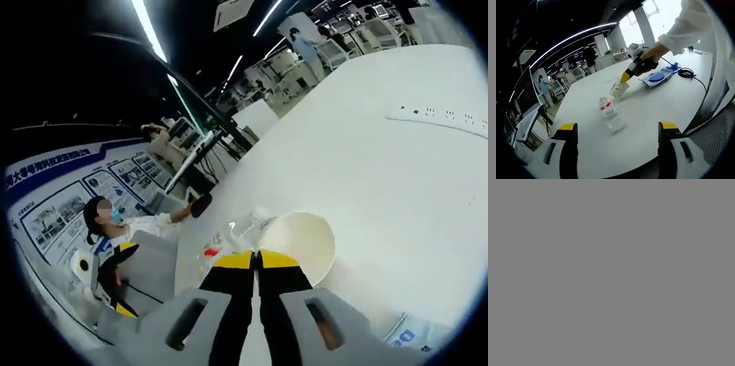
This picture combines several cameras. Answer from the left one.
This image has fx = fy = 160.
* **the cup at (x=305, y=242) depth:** 11.4cm.
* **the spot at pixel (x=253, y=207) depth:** 31.8cm.
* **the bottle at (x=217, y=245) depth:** 20.5cm.
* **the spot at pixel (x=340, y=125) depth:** 29.3cm.
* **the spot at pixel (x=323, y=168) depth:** 25.1cm.
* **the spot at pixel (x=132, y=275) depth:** 26.9cm.
